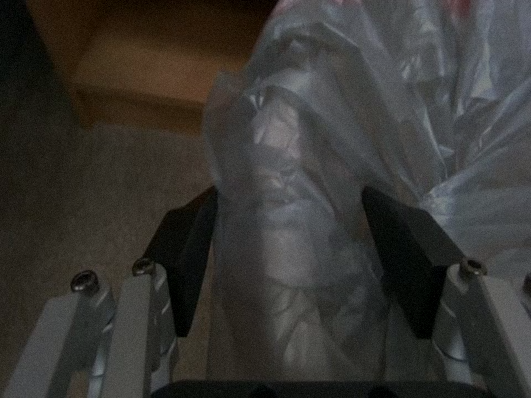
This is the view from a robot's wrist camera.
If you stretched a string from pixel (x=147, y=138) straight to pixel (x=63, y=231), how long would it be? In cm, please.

14.9 cm

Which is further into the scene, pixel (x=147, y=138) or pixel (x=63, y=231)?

pixel (x=147, y=138)

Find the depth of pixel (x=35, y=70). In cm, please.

43.5 cm

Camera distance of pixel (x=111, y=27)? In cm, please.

41.2 cm

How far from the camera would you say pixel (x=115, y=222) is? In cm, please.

36.8 cm

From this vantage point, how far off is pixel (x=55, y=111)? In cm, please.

41.7 cm

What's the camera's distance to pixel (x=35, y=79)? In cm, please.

43.0 cm

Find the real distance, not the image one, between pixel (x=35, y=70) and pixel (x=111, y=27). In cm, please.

14.6 cm

